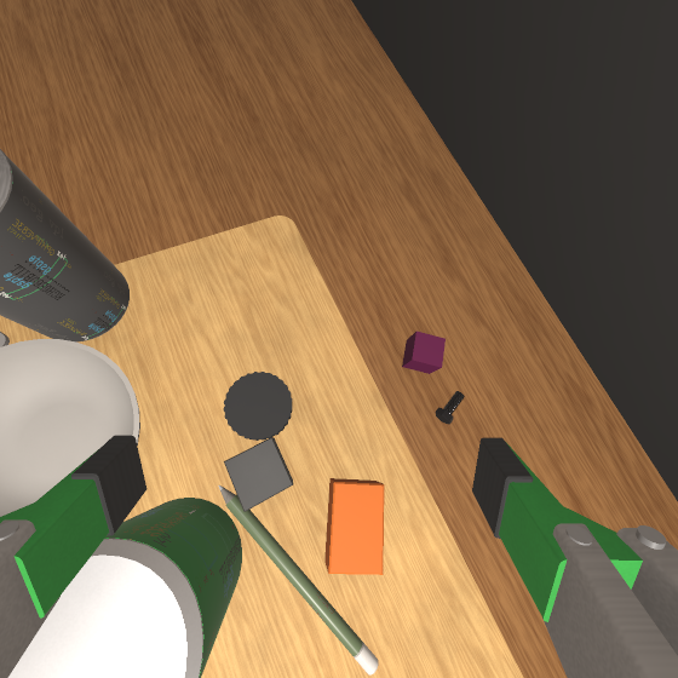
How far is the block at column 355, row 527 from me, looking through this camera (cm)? 20.7cm
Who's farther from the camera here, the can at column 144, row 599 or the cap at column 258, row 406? the cap
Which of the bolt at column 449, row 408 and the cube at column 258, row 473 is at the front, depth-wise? the cube
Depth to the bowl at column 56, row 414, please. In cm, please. 22.1cm
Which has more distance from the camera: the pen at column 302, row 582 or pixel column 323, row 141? pixel column 323, row 141
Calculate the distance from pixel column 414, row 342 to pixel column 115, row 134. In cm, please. 32.0cm
